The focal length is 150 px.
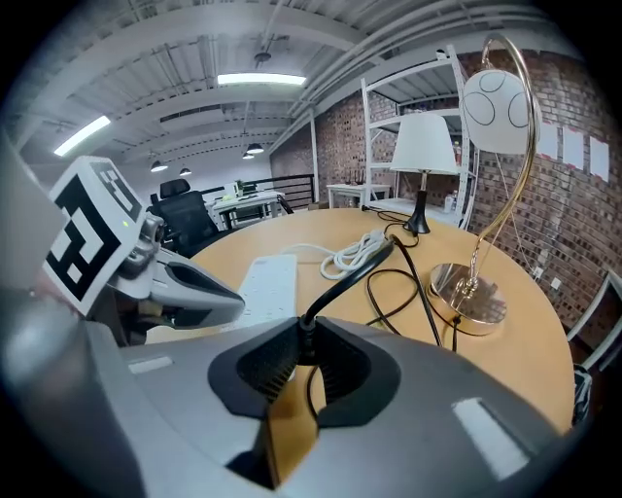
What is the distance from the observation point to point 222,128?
295.0cm

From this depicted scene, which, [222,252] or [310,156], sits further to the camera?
[310,156]

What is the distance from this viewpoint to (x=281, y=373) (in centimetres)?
7.7

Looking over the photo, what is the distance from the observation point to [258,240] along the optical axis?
0.448 meters

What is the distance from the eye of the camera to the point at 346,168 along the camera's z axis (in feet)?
8.188

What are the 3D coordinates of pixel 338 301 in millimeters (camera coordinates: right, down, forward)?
(43, 82, 213)

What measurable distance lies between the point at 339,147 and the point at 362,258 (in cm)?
293.4

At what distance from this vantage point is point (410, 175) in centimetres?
153.8

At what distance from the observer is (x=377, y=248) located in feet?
1.105

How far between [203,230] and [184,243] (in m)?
0.259

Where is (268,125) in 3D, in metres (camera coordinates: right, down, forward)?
(-1.199, -3.491, 3.442)

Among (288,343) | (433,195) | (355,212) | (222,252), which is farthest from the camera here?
(433,195)

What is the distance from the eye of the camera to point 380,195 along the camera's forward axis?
74.21 inches

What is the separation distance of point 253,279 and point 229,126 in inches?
188.44

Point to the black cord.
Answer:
(364,268)

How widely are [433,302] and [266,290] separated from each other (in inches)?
9.99

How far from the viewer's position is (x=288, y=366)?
0.085 metres

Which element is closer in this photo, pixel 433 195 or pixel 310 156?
pixel 433 195
